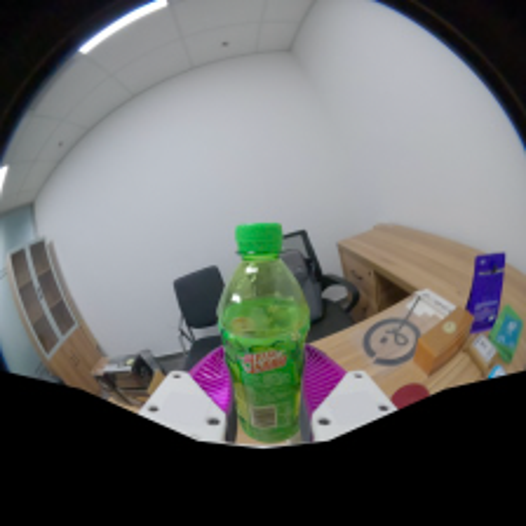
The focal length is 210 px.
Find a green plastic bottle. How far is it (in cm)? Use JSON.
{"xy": [266, 336], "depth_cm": 9.1}
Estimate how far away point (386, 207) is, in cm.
120.8
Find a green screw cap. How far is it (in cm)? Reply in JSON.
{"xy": [259, 238], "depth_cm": 9.9}
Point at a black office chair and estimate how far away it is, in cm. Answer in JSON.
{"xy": [200, 297], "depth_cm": 134.4}
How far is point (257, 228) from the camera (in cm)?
9.8
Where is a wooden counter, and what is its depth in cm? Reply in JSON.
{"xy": [414, 254], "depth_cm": 70.8}
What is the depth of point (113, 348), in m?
1.707
